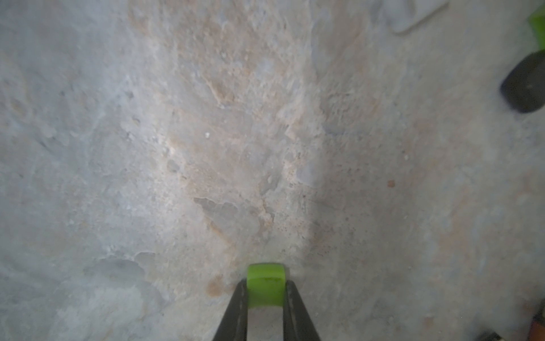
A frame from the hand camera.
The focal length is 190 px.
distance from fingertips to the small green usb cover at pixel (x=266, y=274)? The gap is 1.3 centimetres.
